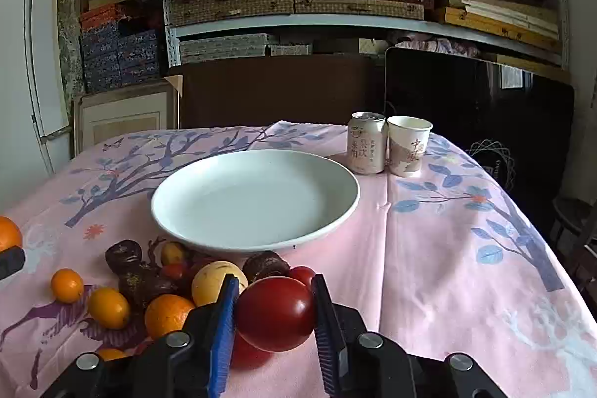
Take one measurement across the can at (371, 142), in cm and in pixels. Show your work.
True size ≈ 6.2 cm
Endpoints: (347, 142), (387, 143)
Size in pixels = √((387 - 347)² + (143 - 142)²) = 40 px
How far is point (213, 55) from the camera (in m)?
1.21
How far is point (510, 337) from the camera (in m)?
0.18
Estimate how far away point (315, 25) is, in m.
1.08
